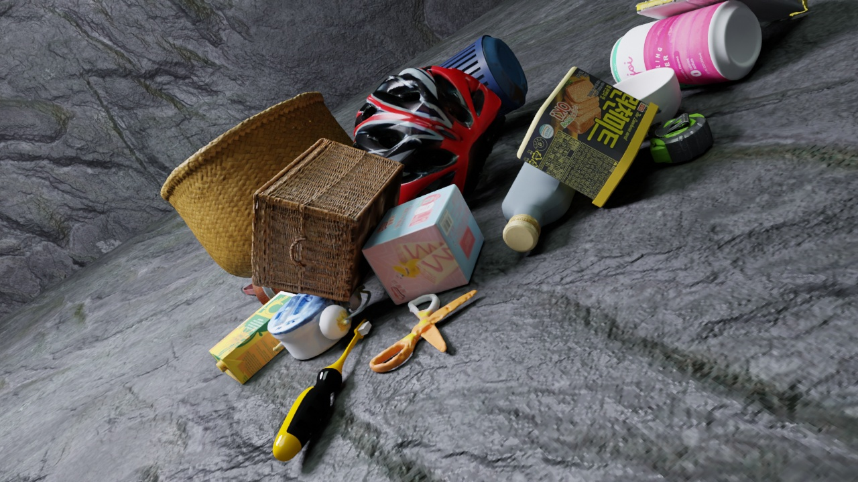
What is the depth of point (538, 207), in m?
0.641
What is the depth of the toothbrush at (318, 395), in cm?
58.4
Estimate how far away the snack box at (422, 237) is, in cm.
67.2
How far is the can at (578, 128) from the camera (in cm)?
64.1
